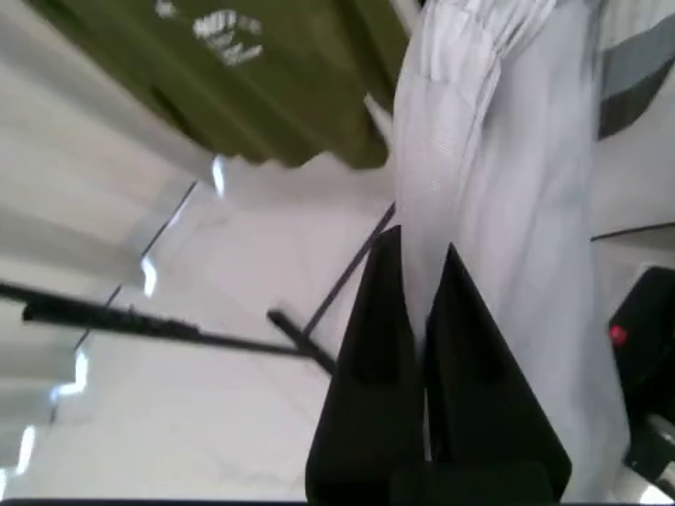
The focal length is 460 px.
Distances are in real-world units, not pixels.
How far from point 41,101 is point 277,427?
3.303ft

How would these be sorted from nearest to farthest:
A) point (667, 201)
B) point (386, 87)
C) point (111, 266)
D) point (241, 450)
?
point (386, 87) < point (667, 201) < point (241, 450) < point (111, 266)

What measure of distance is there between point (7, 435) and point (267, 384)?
93.6 cm

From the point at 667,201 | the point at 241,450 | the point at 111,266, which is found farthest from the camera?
the point at 111,266

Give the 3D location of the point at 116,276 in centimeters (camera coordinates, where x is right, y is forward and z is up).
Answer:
(-69.2, 148.1, -7.4)

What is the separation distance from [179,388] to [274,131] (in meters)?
0.956

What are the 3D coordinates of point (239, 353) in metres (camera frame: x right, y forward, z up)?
(-0.280, 1.346, -0.293)

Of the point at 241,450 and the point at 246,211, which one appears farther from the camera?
the point at 246,211

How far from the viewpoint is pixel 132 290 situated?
156.8 cm

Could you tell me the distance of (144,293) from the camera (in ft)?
5.164

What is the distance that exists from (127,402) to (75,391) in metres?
0.243

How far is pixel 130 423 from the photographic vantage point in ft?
4.732

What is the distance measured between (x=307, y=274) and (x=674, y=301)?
2.906 feet

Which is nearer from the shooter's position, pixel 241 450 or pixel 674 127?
pixel 674 127

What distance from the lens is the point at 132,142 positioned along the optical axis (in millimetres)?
1359

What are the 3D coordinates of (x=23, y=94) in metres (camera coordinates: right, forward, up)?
(-0.734, 1.115, 0.371)

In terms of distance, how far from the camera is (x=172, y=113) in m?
0.755

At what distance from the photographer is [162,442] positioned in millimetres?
1372

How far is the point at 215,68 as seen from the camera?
613 millimetres

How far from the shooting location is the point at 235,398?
130.7cm

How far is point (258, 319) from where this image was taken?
4.441 ft

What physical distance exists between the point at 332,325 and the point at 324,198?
0.384 m
